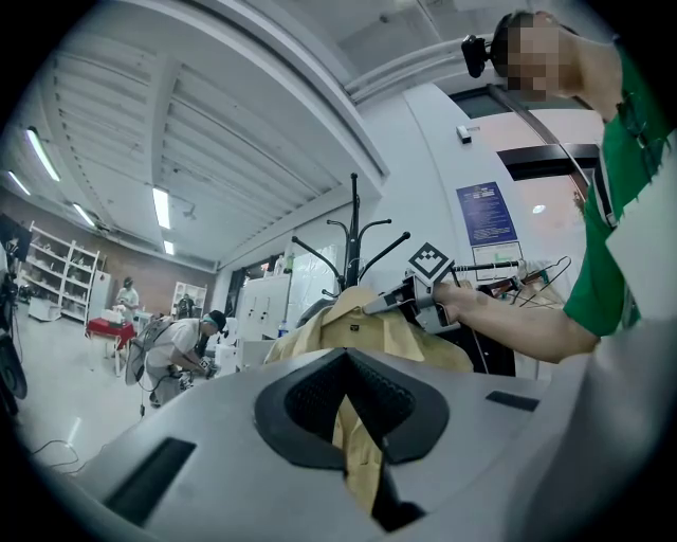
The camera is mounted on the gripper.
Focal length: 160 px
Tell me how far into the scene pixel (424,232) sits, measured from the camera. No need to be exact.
41 inches
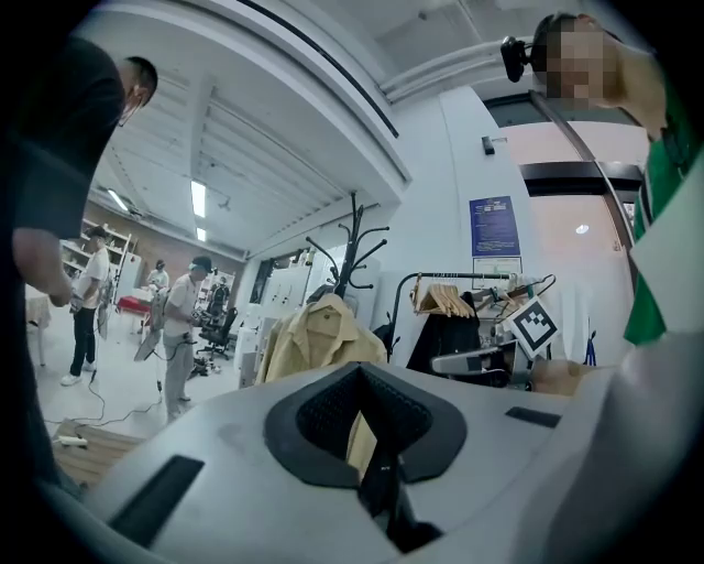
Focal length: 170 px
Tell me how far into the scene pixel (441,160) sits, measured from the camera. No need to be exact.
51 inches
